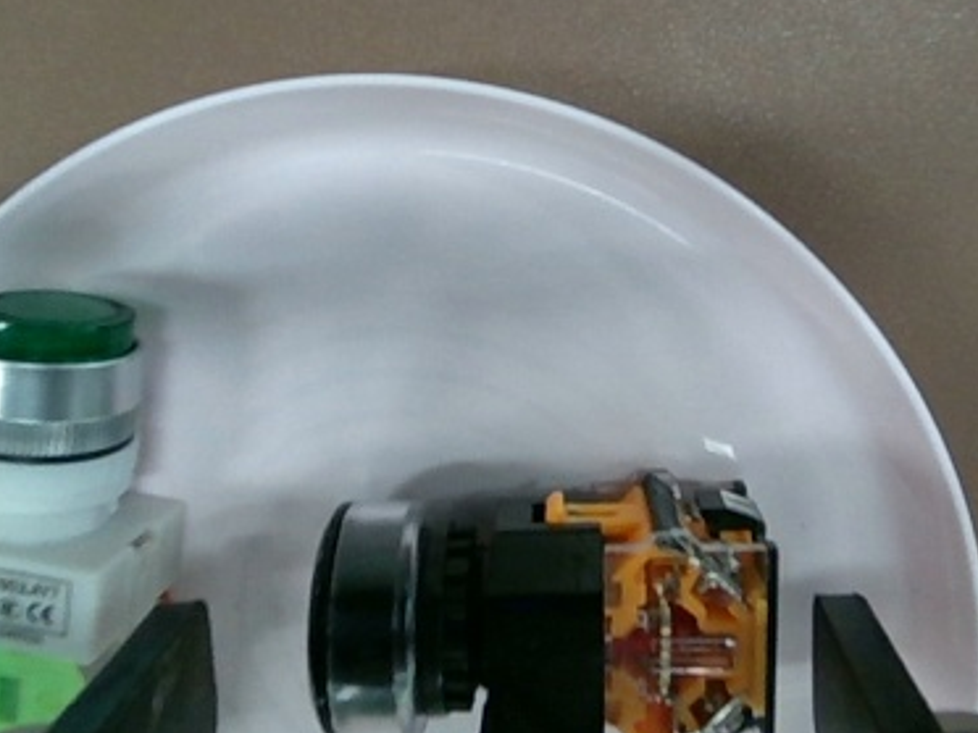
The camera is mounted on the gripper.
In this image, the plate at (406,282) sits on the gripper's left.
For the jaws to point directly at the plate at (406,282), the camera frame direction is up.
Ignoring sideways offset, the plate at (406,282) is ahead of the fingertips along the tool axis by 10 millimetres.
